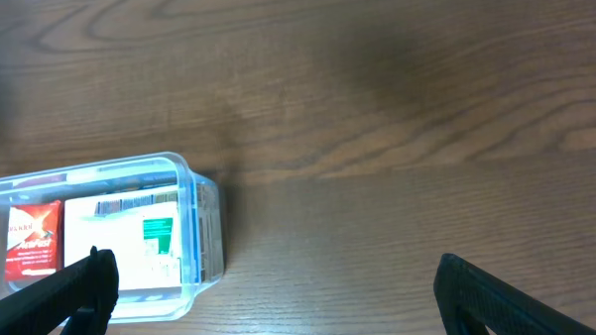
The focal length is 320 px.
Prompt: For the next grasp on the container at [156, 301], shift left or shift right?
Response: left

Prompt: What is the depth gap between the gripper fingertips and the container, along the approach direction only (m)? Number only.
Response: 0.138

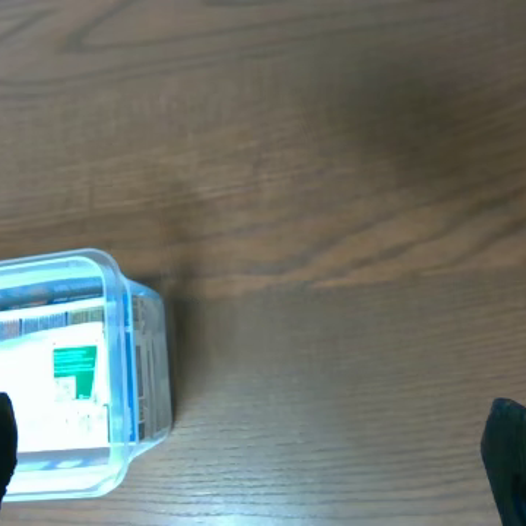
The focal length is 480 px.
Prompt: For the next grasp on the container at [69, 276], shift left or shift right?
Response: left

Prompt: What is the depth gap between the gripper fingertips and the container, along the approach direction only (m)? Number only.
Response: 0.192

